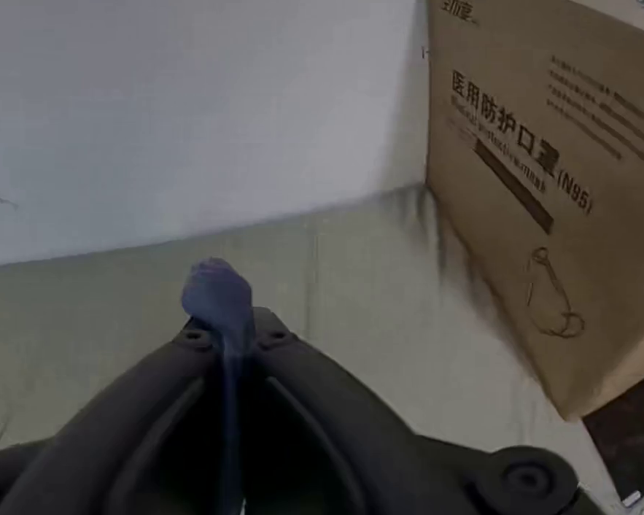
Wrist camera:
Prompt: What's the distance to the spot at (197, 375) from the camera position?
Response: 8.6 cm

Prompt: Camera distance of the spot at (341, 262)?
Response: 79.7 cm

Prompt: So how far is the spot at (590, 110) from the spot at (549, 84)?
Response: 7.5 cm

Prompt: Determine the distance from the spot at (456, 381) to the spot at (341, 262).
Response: 30.9 cm

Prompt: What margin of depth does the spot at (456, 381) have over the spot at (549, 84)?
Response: 17.2 cm

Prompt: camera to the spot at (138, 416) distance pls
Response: 7.0 cm

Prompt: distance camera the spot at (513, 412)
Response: 56.6 cm

